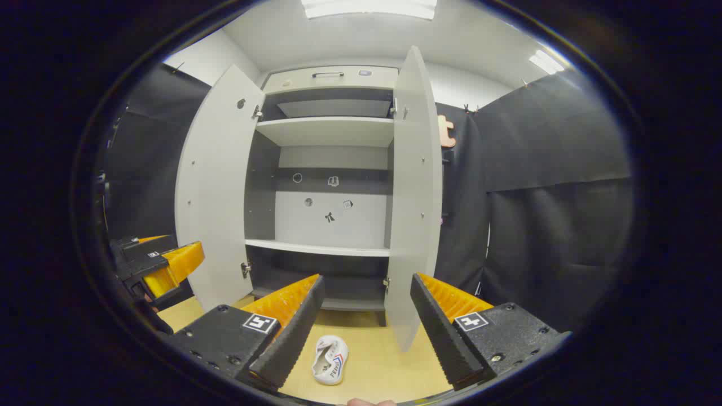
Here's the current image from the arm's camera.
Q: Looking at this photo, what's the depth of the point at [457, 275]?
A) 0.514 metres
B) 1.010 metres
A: B
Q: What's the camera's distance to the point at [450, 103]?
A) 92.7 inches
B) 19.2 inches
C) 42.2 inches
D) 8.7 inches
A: C
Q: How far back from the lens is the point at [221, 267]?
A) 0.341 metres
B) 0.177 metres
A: A
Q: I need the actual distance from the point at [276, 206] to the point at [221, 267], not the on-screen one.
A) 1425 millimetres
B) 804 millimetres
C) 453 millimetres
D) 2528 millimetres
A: C
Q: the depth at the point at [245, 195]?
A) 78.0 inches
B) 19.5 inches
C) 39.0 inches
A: B
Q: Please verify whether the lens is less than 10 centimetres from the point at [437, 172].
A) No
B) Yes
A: A
